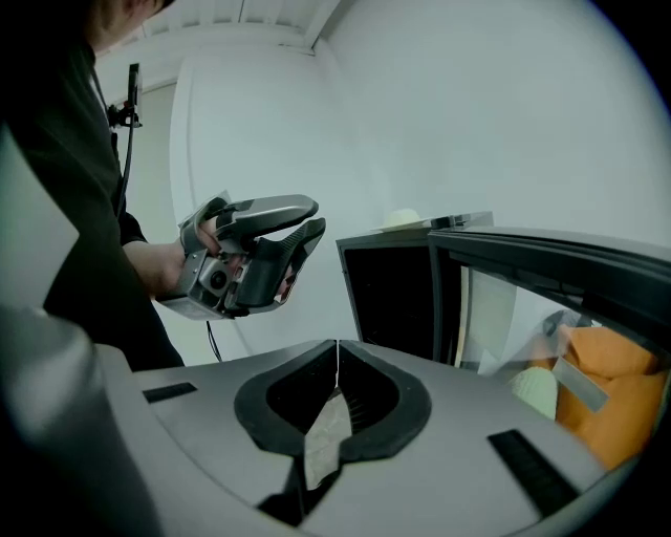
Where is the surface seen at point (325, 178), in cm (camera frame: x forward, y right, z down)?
(82.9, -6.7, -48.6)

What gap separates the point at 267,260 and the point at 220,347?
802mm

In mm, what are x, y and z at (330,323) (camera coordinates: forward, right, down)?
(882, -38, 339)

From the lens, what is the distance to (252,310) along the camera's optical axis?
15.4cm

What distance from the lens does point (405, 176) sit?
74.5 centimetres

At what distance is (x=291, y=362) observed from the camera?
2.89 inches

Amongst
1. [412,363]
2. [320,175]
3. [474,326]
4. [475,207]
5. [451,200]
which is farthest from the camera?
[320,175]

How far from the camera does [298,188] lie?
76.6 centimetres

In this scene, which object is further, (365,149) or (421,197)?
(365,149)

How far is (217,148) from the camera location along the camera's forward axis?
565 millimetres

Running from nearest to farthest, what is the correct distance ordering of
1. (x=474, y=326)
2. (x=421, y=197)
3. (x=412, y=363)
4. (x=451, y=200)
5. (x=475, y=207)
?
(x=412, y=363) → (x=474, y=326) → (x=475, y=207) → (x=451, y=200) → (x=421, y=197)

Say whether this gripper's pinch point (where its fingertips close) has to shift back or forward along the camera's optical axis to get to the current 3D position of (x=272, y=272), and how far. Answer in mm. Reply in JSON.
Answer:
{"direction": "forward", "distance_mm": 46}

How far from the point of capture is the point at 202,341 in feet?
1.971

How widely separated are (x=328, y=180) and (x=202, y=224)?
0.839 m

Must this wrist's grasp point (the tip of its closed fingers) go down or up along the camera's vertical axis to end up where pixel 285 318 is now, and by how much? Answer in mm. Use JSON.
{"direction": "down", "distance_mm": 220}

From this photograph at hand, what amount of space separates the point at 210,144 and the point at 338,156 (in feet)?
2.325

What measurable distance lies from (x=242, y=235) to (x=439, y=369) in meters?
0.182

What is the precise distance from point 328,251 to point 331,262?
2.60 inches

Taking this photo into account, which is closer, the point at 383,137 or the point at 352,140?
the point at 383,137

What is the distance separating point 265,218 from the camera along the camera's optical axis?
0.135m

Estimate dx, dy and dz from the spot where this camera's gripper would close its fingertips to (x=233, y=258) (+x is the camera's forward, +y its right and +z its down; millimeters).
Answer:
(52, -109, -60)

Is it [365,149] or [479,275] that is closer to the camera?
[479,275]

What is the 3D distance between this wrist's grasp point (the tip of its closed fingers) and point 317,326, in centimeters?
80.2

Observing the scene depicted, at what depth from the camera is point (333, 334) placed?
89.4cm

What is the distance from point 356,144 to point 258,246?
3.583ft

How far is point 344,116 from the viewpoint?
2.783ft

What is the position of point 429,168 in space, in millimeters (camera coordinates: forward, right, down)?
(625, 438, -460)
